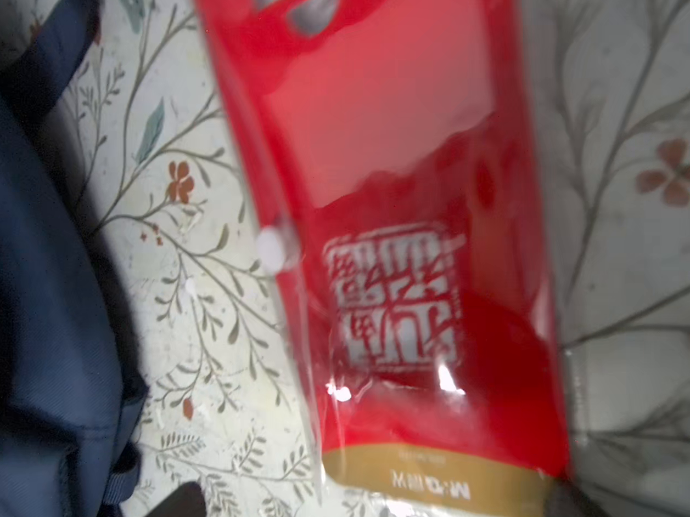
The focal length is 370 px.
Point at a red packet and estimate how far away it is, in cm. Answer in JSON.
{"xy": [370, 67], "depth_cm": 8.8}
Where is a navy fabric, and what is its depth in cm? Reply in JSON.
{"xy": [8, 401], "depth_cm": 16.3}
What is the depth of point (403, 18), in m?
0.083
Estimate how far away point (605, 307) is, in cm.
8.4
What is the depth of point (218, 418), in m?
0.159
